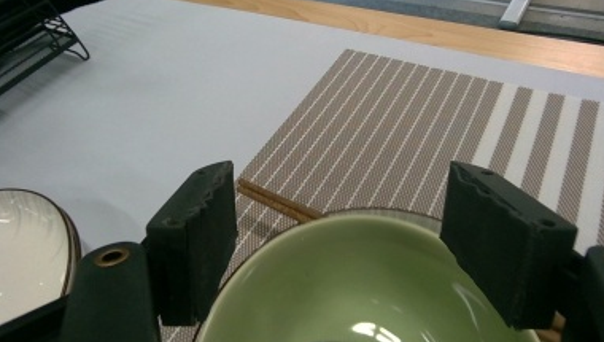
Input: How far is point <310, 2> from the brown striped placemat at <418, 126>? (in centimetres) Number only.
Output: 28.3
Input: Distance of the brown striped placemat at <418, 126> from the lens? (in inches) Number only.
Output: 10.8
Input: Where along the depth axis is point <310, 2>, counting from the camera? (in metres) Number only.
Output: 0.464
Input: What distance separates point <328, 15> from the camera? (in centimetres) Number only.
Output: 43.4
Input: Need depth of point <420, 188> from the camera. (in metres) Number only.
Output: 0.240
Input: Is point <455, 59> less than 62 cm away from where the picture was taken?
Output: yes
